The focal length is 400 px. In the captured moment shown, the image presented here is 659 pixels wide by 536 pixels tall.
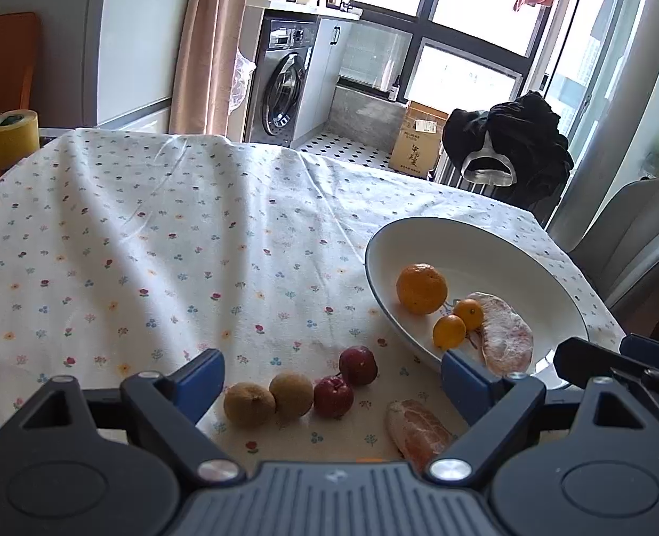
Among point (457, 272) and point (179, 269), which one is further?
point (457, 272)

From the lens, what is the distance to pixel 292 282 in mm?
314

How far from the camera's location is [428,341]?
28.5 centimetres

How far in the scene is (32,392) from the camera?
6.88 inches

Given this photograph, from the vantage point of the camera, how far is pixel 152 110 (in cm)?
101.2

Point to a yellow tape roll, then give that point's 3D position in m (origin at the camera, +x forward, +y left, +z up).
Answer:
[10, 139], at (0.327, 0.368, 0.145)

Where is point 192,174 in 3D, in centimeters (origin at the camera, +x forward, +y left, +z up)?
(41.1, 15.2, 10.2)

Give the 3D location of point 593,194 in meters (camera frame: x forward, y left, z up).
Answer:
(1.101, -0.887, 0.244)

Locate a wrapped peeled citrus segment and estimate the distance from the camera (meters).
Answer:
(507, 339), 0.282 meters

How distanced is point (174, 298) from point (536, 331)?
0.30 metres

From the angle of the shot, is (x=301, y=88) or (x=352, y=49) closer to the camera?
(x=301, y=88)

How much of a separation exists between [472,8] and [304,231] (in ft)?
8.63

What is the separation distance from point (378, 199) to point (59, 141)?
0.41 metres

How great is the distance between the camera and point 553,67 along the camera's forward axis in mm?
1761

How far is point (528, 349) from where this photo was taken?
27.1 centimetres

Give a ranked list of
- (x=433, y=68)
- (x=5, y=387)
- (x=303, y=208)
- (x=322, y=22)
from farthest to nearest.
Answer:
(x=433, y=68)
(x=322, y=22)
(x=303, y=208)
(x=5, y=387)

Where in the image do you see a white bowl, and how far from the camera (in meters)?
[526, 257], 0.363 meters

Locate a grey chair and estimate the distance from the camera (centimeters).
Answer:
[654, 235], 83.7 centimeters

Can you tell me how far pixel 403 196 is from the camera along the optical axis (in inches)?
19.39

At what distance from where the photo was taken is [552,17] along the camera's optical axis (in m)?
1.81

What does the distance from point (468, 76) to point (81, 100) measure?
2.49m
